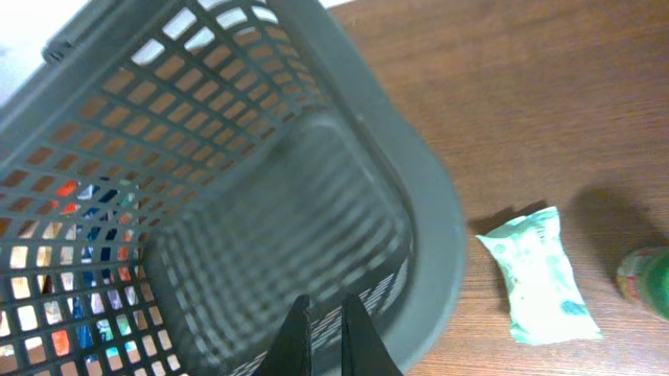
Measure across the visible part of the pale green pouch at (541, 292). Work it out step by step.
Real size: about 12.7 cm
Endpoints: (515, 218), (559, 342)
Apparent size = sqrt((559 - 515)^2 + (342 - 218)^2) = 132 px
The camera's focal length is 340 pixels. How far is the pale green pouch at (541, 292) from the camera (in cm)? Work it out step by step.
Distance from the camera = focal length * real size / apparent size = 340 * 12.7 / 132 = 32.7 cm
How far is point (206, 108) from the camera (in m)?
0.39
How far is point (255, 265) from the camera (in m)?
0.46
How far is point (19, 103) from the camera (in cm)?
27.6
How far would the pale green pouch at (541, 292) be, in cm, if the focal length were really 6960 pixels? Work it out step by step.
Distance from the camera = focal length * real size / apparent size = 6960 * 12.7 / 132 = 669.6 cm
